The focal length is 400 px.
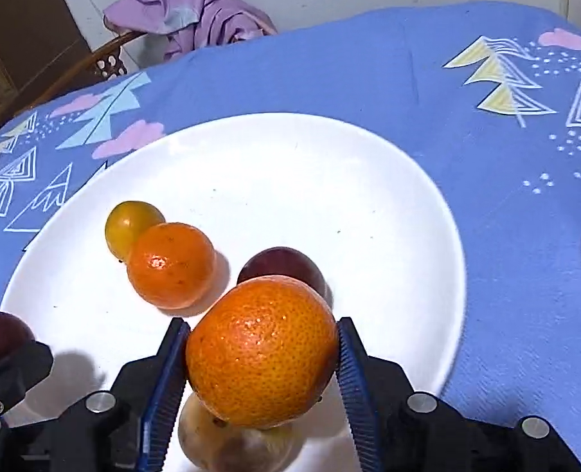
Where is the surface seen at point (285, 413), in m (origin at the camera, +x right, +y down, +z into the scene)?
(-0.001, 0.047, 0.097)

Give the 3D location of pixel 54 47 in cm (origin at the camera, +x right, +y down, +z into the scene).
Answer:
(-77.6, -62.9, 104.2)

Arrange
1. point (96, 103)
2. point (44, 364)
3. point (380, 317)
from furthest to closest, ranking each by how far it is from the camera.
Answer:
point (96, 103) → point (380, 317) → point (44, 364)

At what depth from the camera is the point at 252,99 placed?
1.119 ft

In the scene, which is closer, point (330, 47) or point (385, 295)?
point (385, 295)

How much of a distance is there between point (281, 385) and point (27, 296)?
0.652 ft

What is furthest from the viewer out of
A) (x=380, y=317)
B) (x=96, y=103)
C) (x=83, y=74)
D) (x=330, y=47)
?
(x=83, y=74)

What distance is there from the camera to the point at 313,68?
0.35 meters

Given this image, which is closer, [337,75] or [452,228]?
[452,228]

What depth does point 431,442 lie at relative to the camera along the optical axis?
2.55 inches

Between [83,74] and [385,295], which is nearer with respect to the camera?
[385,295]

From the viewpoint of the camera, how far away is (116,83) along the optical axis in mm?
466

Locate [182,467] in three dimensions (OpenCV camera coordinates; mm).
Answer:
(-46, 102, 148)

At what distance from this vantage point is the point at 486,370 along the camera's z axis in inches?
6.12

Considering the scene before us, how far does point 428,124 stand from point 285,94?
5.18 inches

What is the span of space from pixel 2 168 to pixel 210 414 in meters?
0.46

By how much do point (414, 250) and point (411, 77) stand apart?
0.20 meters

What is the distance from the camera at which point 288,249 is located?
17.2 centimetres

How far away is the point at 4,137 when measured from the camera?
0.48 metres

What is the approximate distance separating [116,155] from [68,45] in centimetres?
112.8

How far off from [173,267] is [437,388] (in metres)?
0.13

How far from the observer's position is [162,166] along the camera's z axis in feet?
0.89

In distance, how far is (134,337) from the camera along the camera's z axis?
0.20 meters
